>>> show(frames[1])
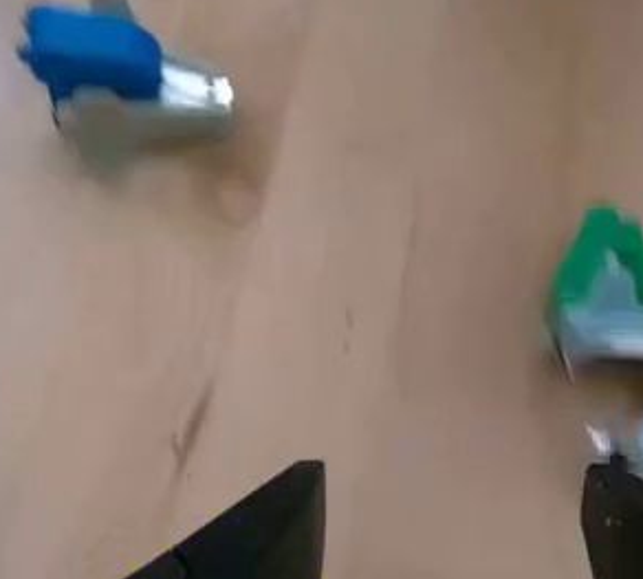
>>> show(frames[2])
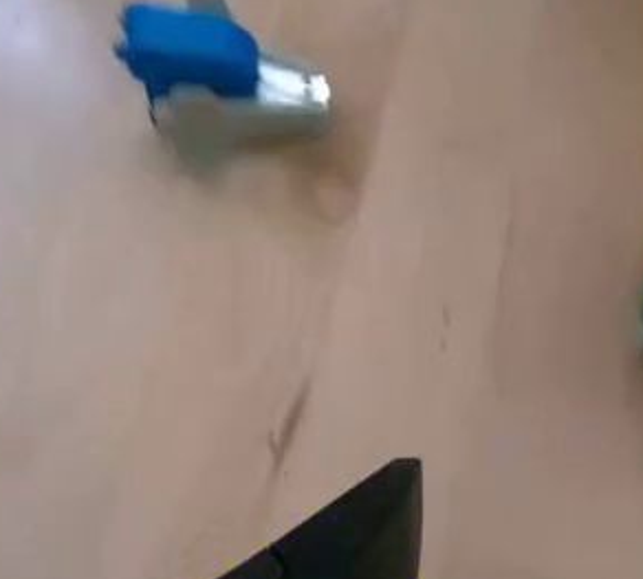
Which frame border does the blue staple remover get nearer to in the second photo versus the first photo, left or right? right
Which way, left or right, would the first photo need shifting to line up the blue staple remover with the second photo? right
